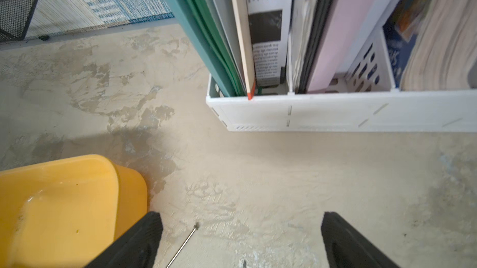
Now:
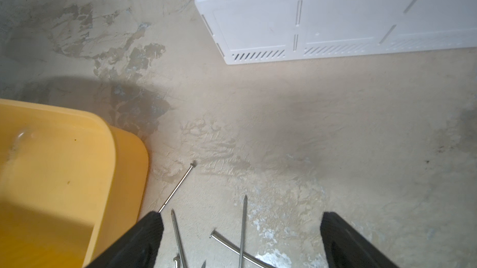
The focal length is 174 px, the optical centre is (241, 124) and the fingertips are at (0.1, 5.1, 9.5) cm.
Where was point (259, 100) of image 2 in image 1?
[257, 167]
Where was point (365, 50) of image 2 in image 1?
[346, 129]
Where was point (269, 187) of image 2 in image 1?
[266, 253]
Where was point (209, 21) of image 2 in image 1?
[216, 110]
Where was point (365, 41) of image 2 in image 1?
[346, 125]
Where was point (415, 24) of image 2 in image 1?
[384, 119]
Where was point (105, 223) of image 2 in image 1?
out of view
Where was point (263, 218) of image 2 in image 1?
out of view
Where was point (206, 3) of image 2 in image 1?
[215, 103]
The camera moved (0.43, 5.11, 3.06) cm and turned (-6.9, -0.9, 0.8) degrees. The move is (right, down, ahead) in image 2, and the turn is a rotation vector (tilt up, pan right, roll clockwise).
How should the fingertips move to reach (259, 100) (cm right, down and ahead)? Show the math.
In image 1: (257, 167)
Lens distortion: small, but non-square pixels can throw off triangulation
Estimated depth ≈ 20.6 cm
Right of the camera ≈ 2.2 cm
Down from the camera ≈ -2.7 cm
From the fingertips = (right, down, depth) − fingertips = (2.2, -2.7, 20.6) − (0.1, 5.1, 9.5) = (2.1, -7.8, 11.1) cm
If I closed now, would that point be between the fingertips? no
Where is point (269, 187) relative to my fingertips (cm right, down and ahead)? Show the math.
In image 1: (266, 253)
Lens distortion: small, but non-square pixels can throw off triangulation
Estimated depth ≈ 18.3 cm
Right of the camera ≈ 3.0 cm
Down from the camera ≈ 6.2 cm
From the fingertips = (right, down, depth) − fingertips = (3.0, 6.2, 18.3) − (0.1, 5.1, 9.5) = (2.9, 1.1, 8.8) cm
If I closed now, would that point be between the fingertips? no
